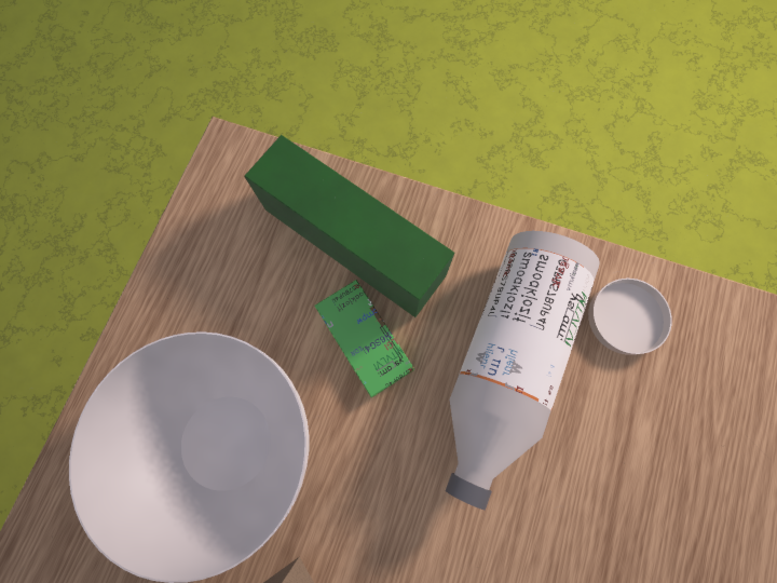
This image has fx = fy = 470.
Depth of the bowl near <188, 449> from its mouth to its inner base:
7.0 centimetres
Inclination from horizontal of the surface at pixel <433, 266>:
0°
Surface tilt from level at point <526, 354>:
2°
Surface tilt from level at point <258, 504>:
45°
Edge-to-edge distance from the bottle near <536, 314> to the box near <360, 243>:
3.7 centimetres
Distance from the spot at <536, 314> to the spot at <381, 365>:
12.7 centimetres
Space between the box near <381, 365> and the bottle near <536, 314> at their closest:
3.6 centimetres
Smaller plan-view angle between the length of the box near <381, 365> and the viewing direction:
30°
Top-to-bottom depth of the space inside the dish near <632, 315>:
1.0 centimetres
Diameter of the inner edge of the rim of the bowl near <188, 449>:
15.2 centimetres
